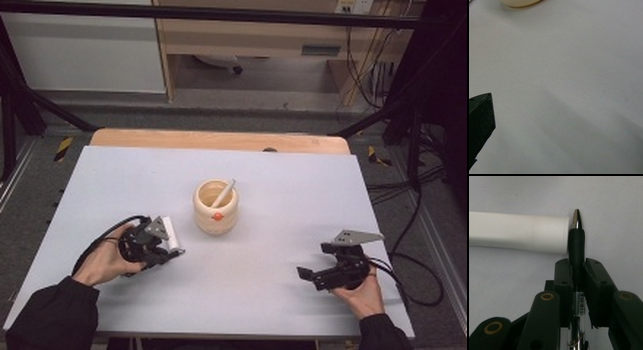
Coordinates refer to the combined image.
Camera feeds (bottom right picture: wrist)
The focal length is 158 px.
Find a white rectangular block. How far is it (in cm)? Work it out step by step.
Location: (498, 230)
Edges: (498, 247), (500, 214)
Span in the image = √((500 − 498)² + (247 − 214)²) = 33 px
Physical span ≈ 2.2 cm
Distance = focal length × physical span ÷ span in the image = 158 × 2.2 ÷ 33 = 10.5 cm
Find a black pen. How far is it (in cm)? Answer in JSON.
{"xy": [577, 237], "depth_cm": 9.2}
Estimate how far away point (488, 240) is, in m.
0.100
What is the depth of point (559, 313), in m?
0.062
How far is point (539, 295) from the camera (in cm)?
7.2
